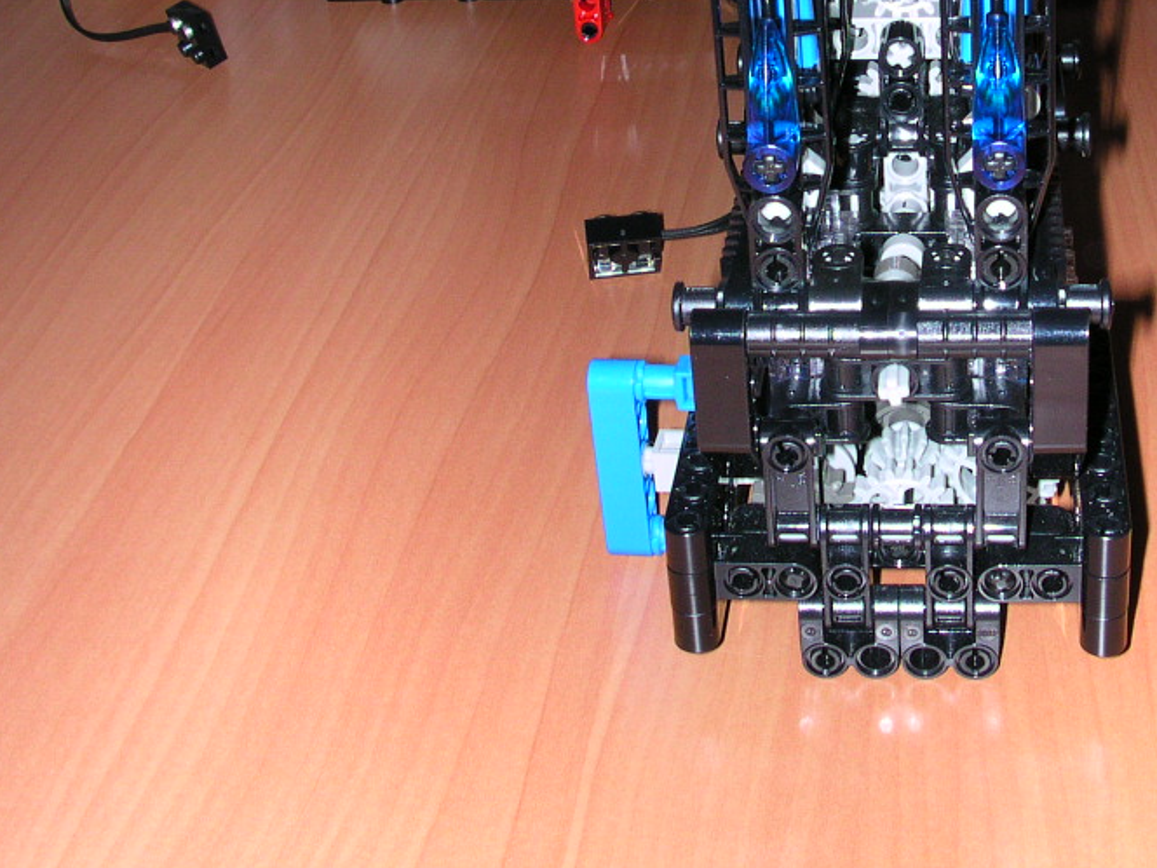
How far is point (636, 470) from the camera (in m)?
0.315
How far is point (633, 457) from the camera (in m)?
0.315
